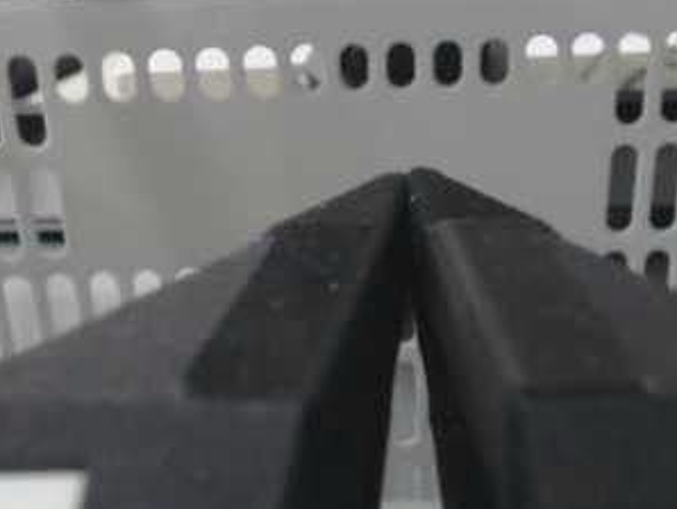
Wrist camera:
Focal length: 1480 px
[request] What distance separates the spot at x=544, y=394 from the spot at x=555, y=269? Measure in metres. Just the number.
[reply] 0.03
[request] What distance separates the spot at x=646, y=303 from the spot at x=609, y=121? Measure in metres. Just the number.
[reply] 0.34
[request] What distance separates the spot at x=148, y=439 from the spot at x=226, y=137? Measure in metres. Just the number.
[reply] 0.35
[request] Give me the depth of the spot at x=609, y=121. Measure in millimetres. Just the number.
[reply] 431
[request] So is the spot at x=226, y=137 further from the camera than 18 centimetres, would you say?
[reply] yes
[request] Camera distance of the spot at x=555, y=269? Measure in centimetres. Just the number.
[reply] 11
